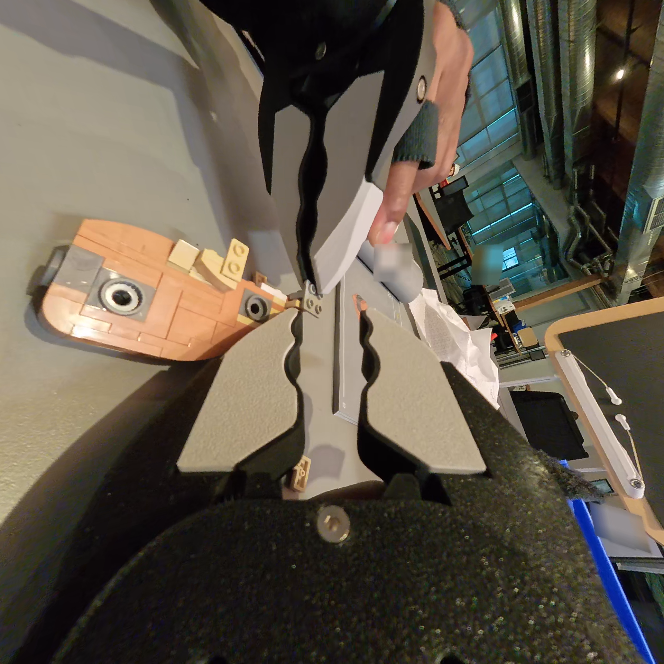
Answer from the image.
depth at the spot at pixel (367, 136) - 0.113 metres
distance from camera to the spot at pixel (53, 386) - 0.085 metres
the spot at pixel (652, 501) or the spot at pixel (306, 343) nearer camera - the spot at pixel (306, 343)
